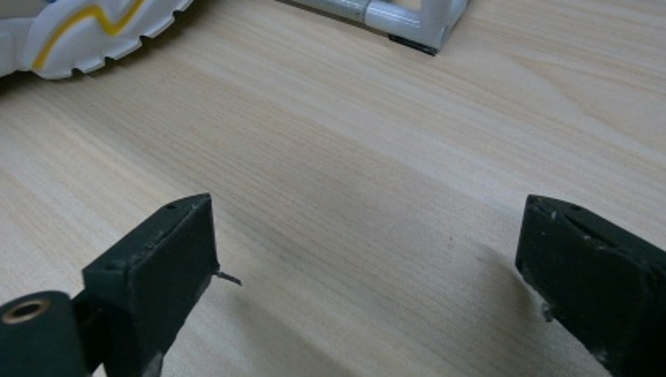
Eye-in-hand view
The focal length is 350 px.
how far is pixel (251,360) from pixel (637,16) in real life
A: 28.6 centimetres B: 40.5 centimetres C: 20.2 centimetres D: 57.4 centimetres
C
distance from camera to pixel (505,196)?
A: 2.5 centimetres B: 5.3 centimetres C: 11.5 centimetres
C
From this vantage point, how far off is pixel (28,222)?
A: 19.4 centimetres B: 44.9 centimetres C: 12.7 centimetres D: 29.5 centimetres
C
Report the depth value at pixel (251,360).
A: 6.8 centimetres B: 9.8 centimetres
B
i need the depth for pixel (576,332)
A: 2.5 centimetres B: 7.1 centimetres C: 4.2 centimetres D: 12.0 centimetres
B
